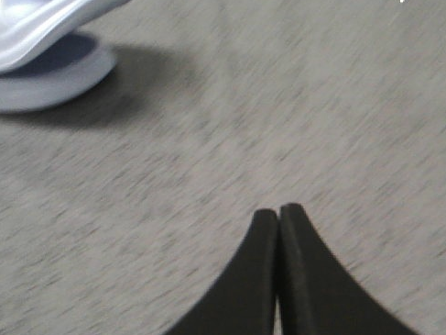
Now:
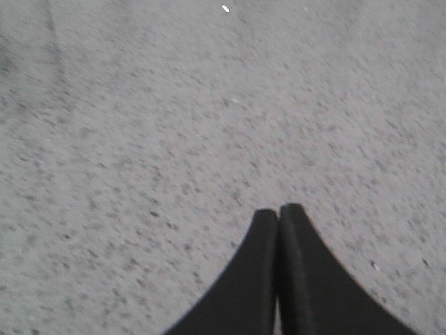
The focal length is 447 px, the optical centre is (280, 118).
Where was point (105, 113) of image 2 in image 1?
[295, 138]
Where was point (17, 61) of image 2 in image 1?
[210, 78]
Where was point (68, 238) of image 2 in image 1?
hidden
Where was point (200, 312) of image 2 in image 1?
on the gripper
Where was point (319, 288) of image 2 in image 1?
on the gripper
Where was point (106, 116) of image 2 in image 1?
[296, 141]
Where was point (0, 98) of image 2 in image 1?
[200, 119]
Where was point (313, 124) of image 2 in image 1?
out of view
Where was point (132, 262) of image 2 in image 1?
hidden
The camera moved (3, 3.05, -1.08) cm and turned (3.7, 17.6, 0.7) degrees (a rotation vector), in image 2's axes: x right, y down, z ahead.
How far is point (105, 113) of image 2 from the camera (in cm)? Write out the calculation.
Match in image 1: (295, 138)
Lens distortion: small
Without the rotation = (295, 138) rotated by (-3.7, -17.6, -0.7) degrees = (155, 169)
Disparity in y = 169 - 113 = 56 px
Pixels from centre = 169 - 118 = 51 px
Depth = (focal length · move down - pixels from centre · move ahead) / disparity = (447 · 3.05 - 51 · (-1.08)) / 56 = (1363.35 - (-55.08)) / 56 = 1418.43 / 56 = 25.3 cm
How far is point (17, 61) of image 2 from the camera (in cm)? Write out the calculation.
Match in image 1: (210, 78)
Lens distortion: small
Without the rotation = (210, 78) rotated by (-3.7, -17.6, -0.7) degrees = (57, 106)
Disparity in y = 106 - 61 = 45 px
Pixels from centre = 106 - 118 = -12 px
Depth = (focal length · move down - pixels from centre · move ahead) / disparity = (447 · 3.05 - (-12) · (-1.08)) / 45 = (1363.35 - 12.96) / 45 = 1350.39 / 45 = 30.0 cm
